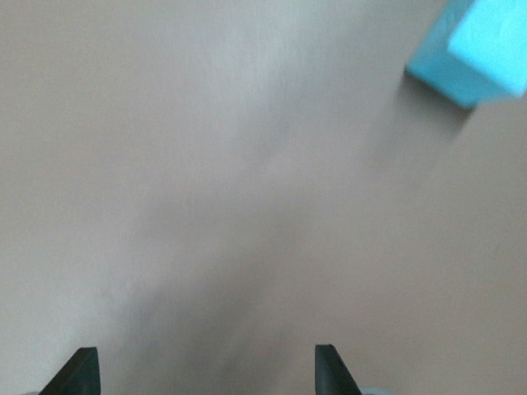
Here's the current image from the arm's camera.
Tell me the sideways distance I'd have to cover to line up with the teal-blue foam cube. 17.2 centimeters right
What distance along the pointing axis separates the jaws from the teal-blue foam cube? Approx. 9.3 centimeters
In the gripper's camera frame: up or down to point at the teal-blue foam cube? Up
